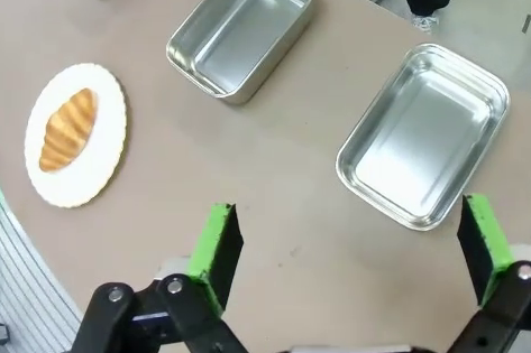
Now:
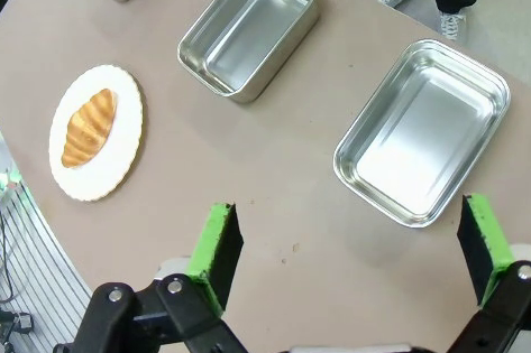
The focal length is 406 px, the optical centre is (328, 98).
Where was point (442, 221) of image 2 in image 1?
[444, 223]
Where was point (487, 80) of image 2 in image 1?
[486, 84]
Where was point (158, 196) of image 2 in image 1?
[145, 202]
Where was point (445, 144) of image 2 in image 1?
[443, 147]
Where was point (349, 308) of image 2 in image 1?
[351, 313]
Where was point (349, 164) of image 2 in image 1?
[349, 167]
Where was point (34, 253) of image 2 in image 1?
[7, 261]
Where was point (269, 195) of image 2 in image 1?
[265, 200]
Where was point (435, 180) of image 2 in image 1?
[434, 183]
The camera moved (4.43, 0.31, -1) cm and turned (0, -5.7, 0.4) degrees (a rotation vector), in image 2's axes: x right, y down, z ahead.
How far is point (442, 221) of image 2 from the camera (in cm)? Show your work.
Match in image 1: (444, 223)
Lens distortion: too large to triangulate
Depth ≈ 42.4 cm
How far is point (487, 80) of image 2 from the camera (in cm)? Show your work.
Match in image 1: (486, 84)
Lens distortion: too large to triangulate
Depth ≈ 41.8 cm
